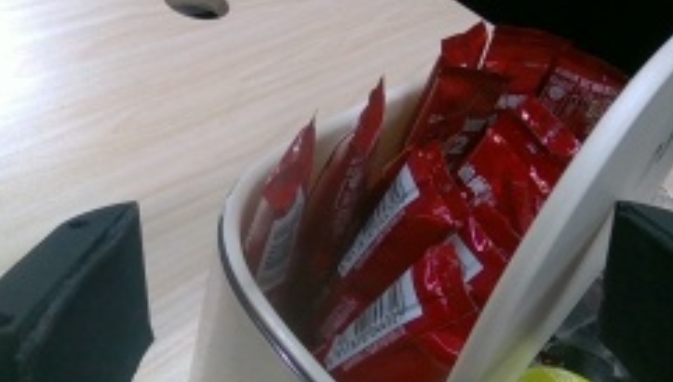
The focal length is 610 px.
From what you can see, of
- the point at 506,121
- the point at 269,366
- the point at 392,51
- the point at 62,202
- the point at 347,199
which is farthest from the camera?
the point at 392,51

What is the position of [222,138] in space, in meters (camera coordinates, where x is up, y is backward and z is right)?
(0.032, -0.361, -0.069)

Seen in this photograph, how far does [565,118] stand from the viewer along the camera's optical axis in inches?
8.34

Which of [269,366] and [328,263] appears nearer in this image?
[269,366]

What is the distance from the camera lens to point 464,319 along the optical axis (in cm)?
12.3

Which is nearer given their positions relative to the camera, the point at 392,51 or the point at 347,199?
the point at 347,199

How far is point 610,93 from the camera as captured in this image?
0.680 ft

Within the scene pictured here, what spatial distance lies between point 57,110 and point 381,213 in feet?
0.829

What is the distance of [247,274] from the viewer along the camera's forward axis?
0.130 metres

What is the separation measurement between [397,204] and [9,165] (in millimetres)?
235

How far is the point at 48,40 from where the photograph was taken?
37.4cm

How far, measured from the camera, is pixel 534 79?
0.682ft

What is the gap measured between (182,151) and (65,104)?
7.3 centimetres

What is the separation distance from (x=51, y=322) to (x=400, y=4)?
531 millimetres

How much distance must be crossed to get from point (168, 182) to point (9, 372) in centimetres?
26.7

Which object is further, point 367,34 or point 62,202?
point 367,34

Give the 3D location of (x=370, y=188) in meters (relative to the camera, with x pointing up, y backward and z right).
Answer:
(0.001, -0.164, 0.009)

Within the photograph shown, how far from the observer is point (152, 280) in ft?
0.915

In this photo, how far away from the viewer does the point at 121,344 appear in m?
0.089

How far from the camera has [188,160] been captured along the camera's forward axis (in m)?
0.340

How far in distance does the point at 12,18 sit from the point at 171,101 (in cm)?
12.0

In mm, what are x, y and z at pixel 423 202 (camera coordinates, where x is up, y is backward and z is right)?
(-3, -143, 20)

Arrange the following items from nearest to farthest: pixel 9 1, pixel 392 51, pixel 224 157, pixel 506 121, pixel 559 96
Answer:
1. pixel 506 121
2. pixel 559 96
3. pixel 224 157
4. pixel 9 1
5. pixel 392 51
